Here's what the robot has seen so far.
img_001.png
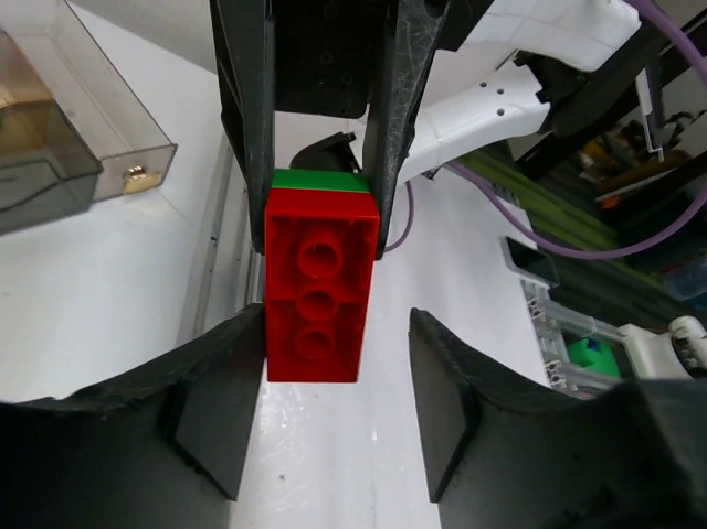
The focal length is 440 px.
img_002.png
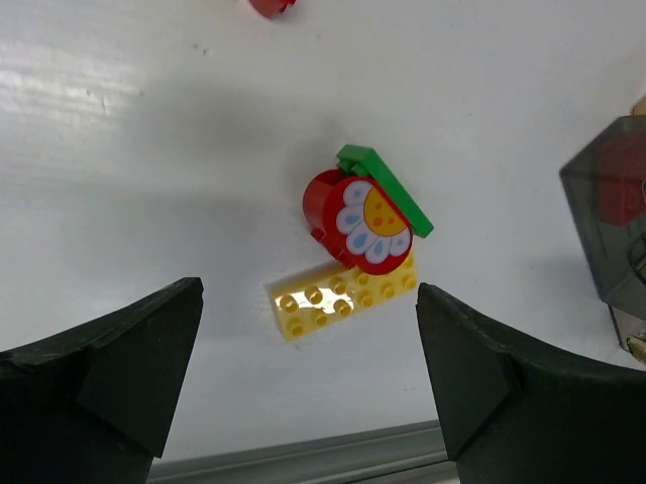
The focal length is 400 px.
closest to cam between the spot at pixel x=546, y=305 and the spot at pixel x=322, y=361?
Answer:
The spot at pixel x=322, y=361.
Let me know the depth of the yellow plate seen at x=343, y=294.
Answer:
About 24.7 centimeters.
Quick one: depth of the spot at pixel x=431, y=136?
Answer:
About 24.9 centimeters.
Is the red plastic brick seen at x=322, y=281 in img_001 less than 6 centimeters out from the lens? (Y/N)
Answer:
N.
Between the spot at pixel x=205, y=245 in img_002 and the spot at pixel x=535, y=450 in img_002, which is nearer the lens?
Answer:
The spot at pixel x=535, y=450 in img_002.
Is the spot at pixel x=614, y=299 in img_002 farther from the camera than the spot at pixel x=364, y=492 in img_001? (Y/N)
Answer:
N.
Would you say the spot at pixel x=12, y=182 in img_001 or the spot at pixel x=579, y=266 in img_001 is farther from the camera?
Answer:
The spot at pixel x=579, y=266 in img_001.
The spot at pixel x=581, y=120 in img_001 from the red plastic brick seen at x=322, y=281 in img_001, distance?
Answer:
About 40.9 centimeters.
